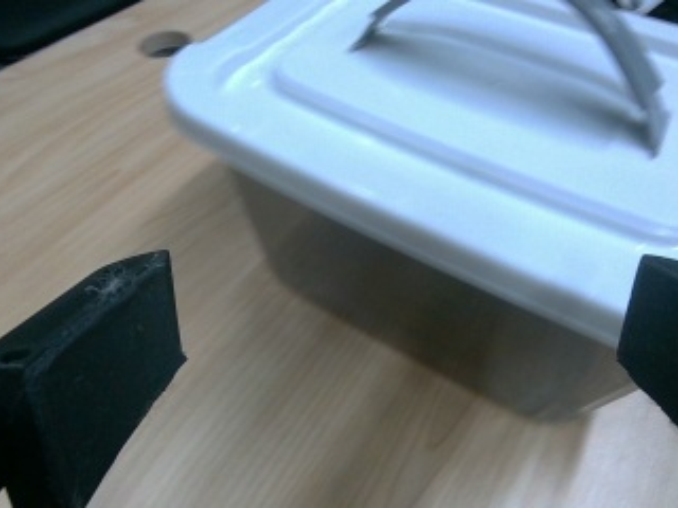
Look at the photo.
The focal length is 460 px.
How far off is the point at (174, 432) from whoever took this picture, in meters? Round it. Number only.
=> 0.23
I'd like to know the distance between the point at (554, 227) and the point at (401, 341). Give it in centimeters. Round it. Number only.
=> 13
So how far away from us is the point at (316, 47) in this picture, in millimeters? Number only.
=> 208
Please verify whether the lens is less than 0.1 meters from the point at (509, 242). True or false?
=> false
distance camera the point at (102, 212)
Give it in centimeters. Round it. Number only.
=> 32
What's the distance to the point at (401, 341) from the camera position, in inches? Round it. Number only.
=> 10
